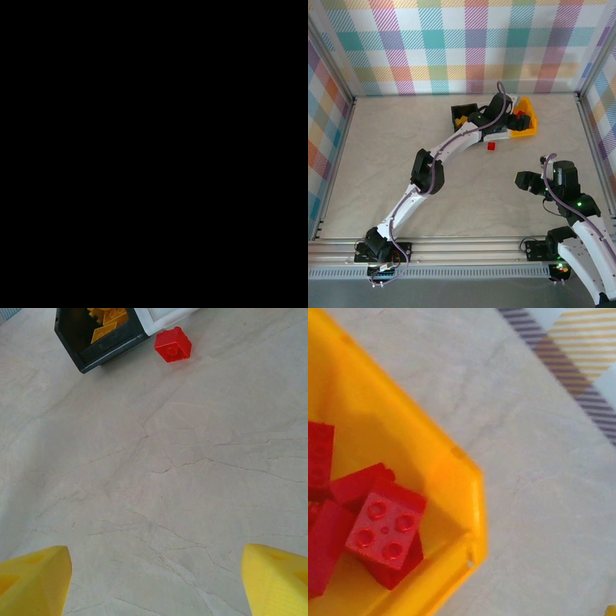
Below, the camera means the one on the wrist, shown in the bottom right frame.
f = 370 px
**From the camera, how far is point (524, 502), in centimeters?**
30.6 centimeters

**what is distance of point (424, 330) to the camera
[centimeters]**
36.4 centimeters

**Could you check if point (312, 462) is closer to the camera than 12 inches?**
Yes

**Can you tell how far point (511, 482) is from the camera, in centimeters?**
31.2 centimeters

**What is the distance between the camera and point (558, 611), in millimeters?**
267 millimeters

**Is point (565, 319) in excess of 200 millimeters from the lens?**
Yes

